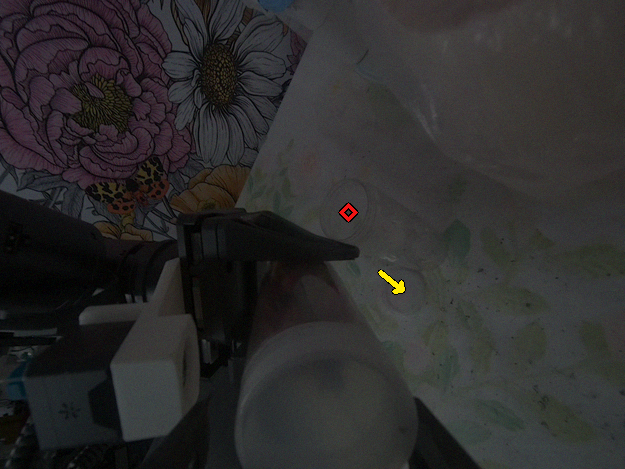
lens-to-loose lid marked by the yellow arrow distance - 365 mm
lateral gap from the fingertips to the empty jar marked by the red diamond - Right 34 mm
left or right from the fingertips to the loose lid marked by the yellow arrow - Right
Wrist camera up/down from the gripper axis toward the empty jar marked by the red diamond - Up
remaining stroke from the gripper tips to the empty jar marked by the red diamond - 154 mm
